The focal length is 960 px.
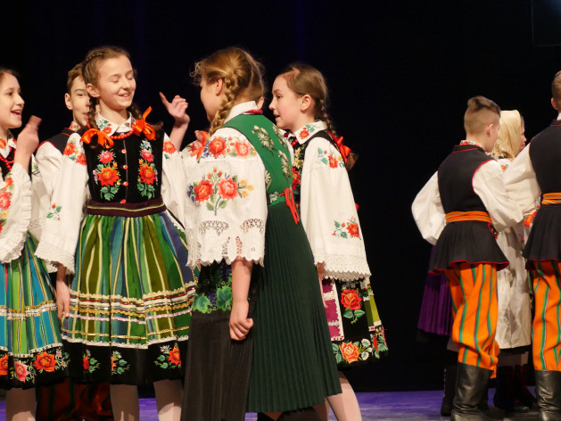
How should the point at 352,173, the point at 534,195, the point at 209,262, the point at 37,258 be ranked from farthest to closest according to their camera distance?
the point at 352,173
the point at 534,195
the point at 37,258
the point at 209,262

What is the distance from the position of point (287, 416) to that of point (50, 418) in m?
1.05

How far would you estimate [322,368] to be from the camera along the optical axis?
276 cm

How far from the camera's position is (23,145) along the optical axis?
10.3ft

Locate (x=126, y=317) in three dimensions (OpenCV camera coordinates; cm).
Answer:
(-47, 33, 293)

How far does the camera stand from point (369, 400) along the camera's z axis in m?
5.47

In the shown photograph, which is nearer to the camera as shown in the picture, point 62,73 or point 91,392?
point 91,392

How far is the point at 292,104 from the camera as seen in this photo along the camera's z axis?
322 cm

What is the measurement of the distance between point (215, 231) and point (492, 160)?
2.06 meters

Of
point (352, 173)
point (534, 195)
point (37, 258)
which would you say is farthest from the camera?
point (352, 173)

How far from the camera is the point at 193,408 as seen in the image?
2.70 m

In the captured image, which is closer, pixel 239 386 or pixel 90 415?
pixel 239 386

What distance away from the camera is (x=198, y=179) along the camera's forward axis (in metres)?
2.71

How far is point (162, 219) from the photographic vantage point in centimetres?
309

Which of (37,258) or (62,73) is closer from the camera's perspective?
(37,258)

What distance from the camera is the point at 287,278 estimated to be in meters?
2.74

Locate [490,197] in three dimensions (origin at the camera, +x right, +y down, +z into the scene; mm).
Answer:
(951, -59, 4338)

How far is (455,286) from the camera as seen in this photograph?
4.41 metres

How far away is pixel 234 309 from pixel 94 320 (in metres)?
0.53

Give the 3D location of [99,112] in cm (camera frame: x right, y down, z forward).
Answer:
(-58, -32, 309)

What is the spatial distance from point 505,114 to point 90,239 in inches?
106

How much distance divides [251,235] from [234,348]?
1.08 ft

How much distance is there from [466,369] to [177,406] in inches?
67.8
